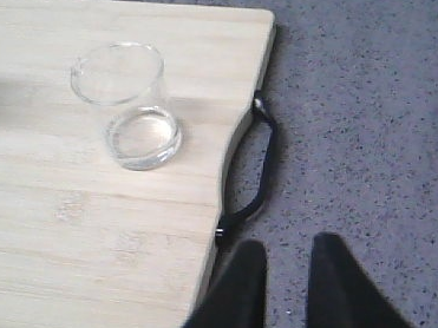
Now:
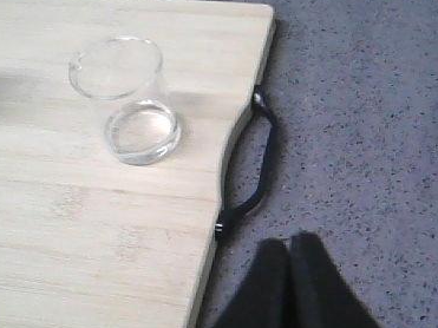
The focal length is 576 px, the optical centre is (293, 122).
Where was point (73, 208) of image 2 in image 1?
[74, 213]
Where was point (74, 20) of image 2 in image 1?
[76, 25]
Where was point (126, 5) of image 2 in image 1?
[127, 10]
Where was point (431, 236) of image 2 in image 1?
[431, 241]
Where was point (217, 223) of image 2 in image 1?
[218, 228]
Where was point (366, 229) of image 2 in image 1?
[366, 234]
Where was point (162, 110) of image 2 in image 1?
[163, 115]
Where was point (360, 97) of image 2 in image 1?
[360, 102]
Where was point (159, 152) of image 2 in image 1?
[160, 157]
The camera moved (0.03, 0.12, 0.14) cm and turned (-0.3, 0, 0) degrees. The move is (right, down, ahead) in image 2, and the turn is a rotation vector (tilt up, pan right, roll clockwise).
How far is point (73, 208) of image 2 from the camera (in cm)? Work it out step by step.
Same point in image 1: (74, 213)
Lens distortion: small
Without the rotation = (74, 213) rotated by (0.3, 0, 0) degrees = (74, 210)
Disparity in y = 210 − 208 = 2 px, too small to triangulate
Estimated depth ≈ 32.2 cm
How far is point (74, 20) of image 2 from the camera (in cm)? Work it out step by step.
Same point in image 1: (76, 25)
Lens distortion: small
Without the rotation = (76, 25) rotated by (0.3, 0, 0) degrees = (76, 22)
Disparity in x = 76 − 74 = 2 px, too small to triangulate
Estimated depth ≈ 43.3 cm
